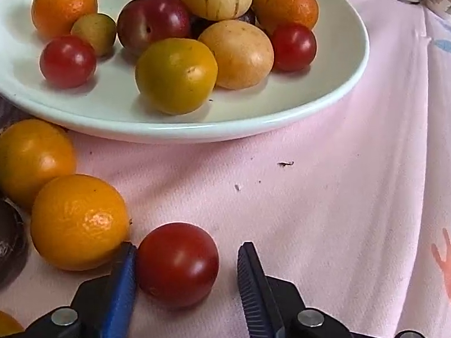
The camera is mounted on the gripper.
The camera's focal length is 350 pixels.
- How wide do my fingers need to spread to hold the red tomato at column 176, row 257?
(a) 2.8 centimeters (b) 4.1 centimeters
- a
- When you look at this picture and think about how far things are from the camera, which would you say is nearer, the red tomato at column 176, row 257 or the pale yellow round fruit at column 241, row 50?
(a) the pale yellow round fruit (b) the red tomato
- b
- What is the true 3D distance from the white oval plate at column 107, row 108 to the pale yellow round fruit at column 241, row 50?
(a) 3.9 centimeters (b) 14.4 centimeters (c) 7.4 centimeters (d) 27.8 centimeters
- c
